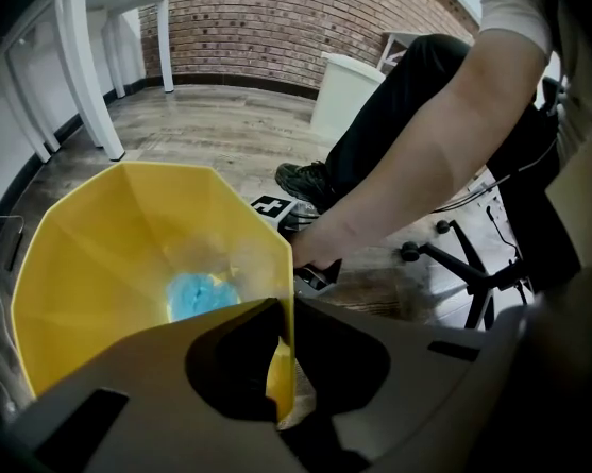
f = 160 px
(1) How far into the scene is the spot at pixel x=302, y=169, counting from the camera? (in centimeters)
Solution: 46.2
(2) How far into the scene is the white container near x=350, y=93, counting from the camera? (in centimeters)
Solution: 58.1
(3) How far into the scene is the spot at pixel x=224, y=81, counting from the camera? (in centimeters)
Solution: 85.0
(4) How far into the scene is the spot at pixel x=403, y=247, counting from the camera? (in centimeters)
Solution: 51.4
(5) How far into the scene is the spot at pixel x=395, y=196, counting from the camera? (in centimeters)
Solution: 14.5
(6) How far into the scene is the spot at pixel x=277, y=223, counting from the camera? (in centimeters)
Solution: 18.7
